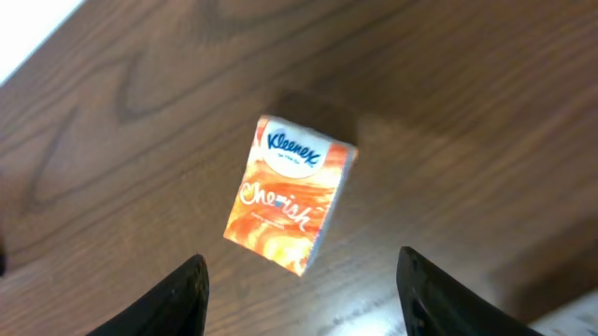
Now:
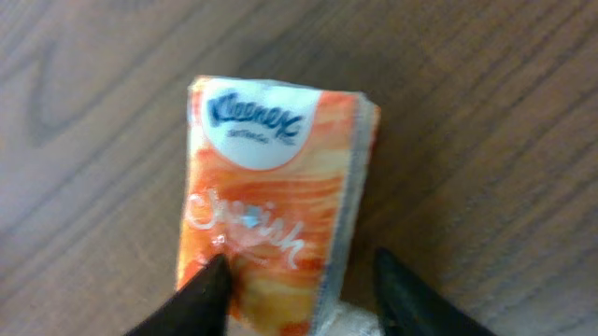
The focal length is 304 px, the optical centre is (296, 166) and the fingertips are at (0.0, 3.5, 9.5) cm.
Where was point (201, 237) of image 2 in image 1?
[245, 207]
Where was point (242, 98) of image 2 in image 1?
[288, 137]
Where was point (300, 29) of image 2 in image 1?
[316, 89]
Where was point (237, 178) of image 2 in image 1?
[276, 179]
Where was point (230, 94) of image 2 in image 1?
[281, 133]
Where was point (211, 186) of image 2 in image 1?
[258, 181]
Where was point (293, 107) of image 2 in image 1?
[317, 149]
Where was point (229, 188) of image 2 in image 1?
[269, 183]
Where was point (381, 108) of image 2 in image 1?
[359, 149]
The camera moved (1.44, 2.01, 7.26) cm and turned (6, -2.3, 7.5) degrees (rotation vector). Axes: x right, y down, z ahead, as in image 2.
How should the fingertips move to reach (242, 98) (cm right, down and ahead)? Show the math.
In image 1: (288, 137)
Lens distortion: small
Corrected for the turn = (288, 137) rotated by (-6, 2.3, -7.5) degrees = (299, 169)
Shift in y = 169 − 98 = 71 px
Pixels from centre = 169 − 166 = 3 px
Depth = (focal length × move down − pixels from centre × move ahead) / shift = (304 × 2.01 − 3 × 7.26) / 71 = (611.04 − 21.78) / 71 = 589.26 / 71 = 8.3 cm
Right of the camera = (x − centre x) × depth / focal length = (242 − 296) × 8.3 / 304 = -1.5 cm
Down from the camera = (y − centre y) × depth / focal length = (98 − 166) × 8.3 / 304 = -1.9 cm
From the fingertips = (right, down, depth) − fingertips = (-1.5, -1.9, 8.3) − (0.0, 3.5, 9.5) = (-1.5, -5.4, -1.2) cm
Would closing now pinch that exact spot? no
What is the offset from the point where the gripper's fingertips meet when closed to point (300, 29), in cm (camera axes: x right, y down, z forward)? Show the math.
In image 1: (316, 89)
Lens distortion: small
Corrected for the turn = (316, 89) rotated by (-6, 2.3, -7.5) degrees = (320, 119)
Shift in y = 119 − 29 = 90 px
Pixels from centre = 119 − 166 = -47 px
Depth = (focal length × move down − pixels from centre × move ahead) / shift = (304 × 2.01 − (-47) × 7.26) / 90 = (611.04 − (-341.22)) / 90 = 952.26 / 90 = 10.6 cm
Right of the camera = (x − centre x) × depth / focal length = (300 − 296) × 10.6 / 304 = 0.1 cm
Down from the camera = (y − centre y) × depth / focal length = (29 − 166) × 10.6 / 304 = -4.8 cm
From the fingertips = (right, down, depth) − fingertips = (0.1, -4.8, 10.6) − (0.0, 3.5, 9.5) = (0.1, -8.3, 1.1) cm
Would closing now pinch that exact spot? no
